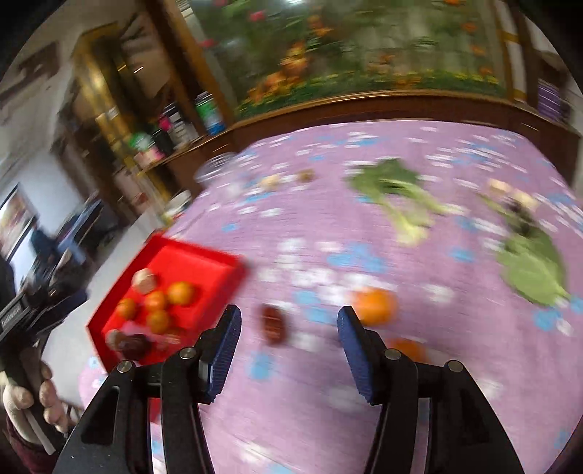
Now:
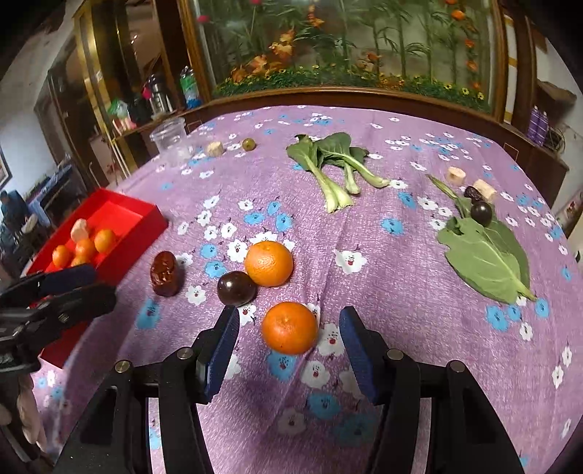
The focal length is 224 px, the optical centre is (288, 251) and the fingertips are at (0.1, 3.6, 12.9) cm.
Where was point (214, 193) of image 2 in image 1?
[288, 235]
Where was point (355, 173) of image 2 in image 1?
[416, 200]
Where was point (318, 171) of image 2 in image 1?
[389, 205]
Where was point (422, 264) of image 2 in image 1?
[486, 285]
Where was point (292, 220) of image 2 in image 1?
[381, 260]
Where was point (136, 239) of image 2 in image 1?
[223, 291]
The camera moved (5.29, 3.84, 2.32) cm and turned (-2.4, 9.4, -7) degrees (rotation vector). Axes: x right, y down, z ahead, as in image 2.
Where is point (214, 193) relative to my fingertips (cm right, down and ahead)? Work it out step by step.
In image 1: (288, 235)
Lens distortion: too large to triangulate
Depth ≈ 27.6 cm
Right of the camera ≈ -9.7 cm
Down from the camera ≈ -7.6 cm
From the fingertips = (right, down, depth) - fingertips = (-9.7, -7.6, 27.6) - (0.1, 3.6, 12.9) = (-9.8, -11.2, 14.7) cm
If I closed now, would that point be between the fingertips? no
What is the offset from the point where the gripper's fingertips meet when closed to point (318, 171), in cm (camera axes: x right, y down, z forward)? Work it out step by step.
In image 1: (389, 205)
Lens distortion: small
Without the rotation = (389, 205) rotated by (2.4, -9.4, 7) degrees = (353, 208)
Shift in y = 208 - 171 = 37 px
Pixels from centre = 208 - 251 = -43 px
Depth = (focal length * move down - pixels from centre * move ahead) / shift = (224 * 3.84 - (-43) * 2.32) / 37 = (860.16 - (-99.76)) / 37 = 959.92 / 37 = 25.9 cm
Right of the camera ≈ 3.7 cm
Down from the camera ≈ -9.7 cm
From the fingertips = (right, down, depth) - fingertips = (3.7, -9.7, 25.9) - (0.1, 3.6, 12.9) = (3.6, -13.3, 13.0) cm
If I closed now, would that point be between the fingertips? no
